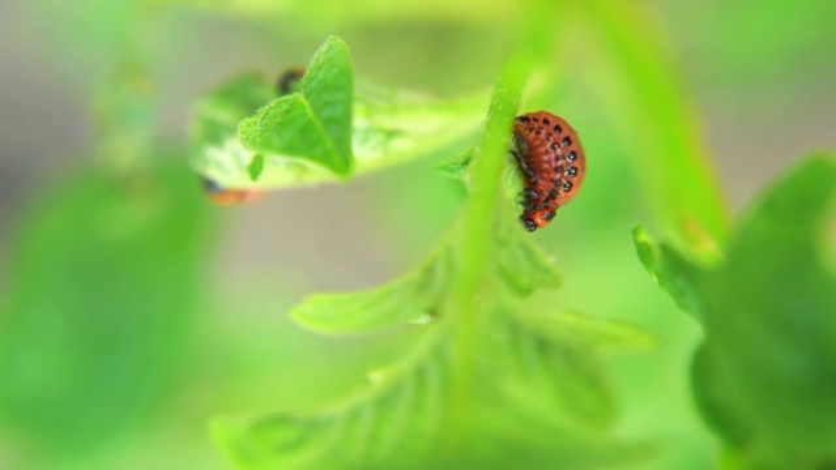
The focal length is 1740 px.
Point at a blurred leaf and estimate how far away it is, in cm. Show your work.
Pixel: (379, 303)
Edge pixels: (301, 324), (447, 282)
Span in the image = √((447 - 301)² + (324 - 282)²) = 152 px
True span ≈ 1.1 cm
Distance = focal length · true span / span in the image = 1740 · 1.1 / 152 = 12.6 cm
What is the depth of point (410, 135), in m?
0.136
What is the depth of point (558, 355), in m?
0.129
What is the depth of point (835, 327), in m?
0.104
